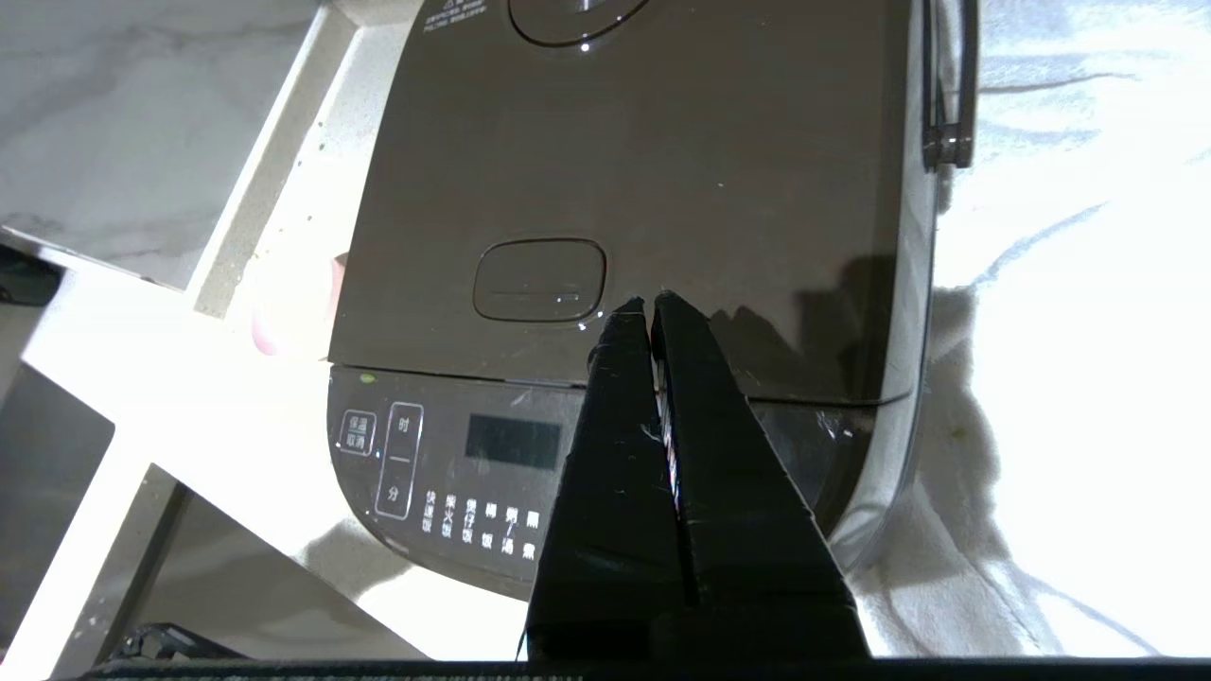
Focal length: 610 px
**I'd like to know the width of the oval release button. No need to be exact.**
3cm

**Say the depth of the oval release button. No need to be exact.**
23cm

